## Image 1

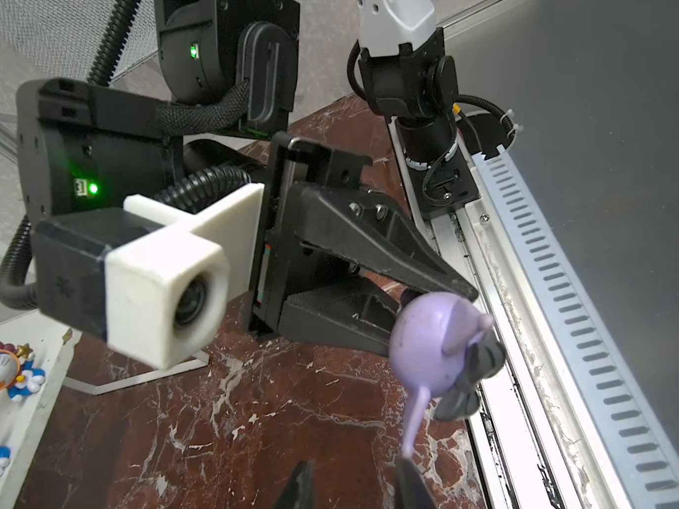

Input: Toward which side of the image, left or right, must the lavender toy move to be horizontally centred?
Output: left
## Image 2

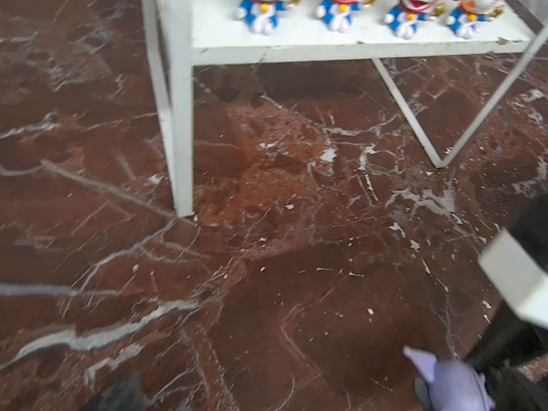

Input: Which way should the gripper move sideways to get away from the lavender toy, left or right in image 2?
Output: left
